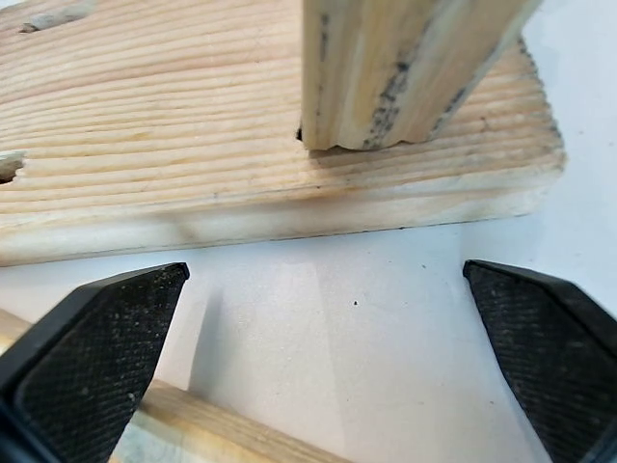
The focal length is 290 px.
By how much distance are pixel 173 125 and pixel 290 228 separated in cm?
5.7

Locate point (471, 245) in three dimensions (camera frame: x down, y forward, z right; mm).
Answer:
(-2, 103, 55)

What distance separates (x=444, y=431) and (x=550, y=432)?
0.091 feet

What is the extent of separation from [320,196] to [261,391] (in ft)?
0.215

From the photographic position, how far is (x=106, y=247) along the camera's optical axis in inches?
4.57

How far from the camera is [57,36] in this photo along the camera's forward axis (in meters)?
0.144

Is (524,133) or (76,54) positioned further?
(76,54)

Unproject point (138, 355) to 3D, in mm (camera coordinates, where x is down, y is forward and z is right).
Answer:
(26, 74, -45)

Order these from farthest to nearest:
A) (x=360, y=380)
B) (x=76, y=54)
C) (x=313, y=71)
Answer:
1. (x=76, y=54)
2. (x=360, y=380)
3. (x=313, y=71)

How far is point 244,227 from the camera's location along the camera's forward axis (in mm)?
105

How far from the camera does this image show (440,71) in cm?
6.4

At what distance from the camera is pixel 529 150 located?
0.270 feet

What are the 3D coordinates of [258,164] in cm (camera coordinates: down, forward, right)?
(-2.8, 9.5, -1.9)

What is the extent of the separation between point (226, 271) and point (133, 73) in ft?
0.306

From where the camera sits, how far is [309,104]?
0.240ft

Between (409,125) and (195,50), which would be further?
(195,50)

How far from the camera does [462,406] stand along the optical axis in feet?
0.280

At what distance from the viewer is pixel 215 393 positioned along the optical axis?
97mm

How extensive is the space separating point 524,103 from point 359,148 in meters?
0.052

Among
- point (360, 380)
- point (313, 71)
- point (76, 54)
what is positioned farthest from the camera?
point (76, 54)

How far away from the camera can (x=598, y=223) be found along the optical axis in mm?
99

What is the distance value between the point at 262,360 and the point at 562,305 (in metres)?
0.083

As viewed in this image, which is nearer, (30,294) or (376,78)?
(376,78)
